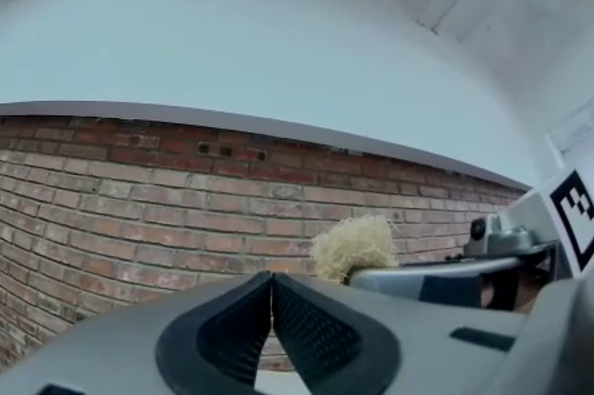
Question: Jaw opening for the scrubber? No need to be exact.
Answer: The scrubber: about 3 centimeters.

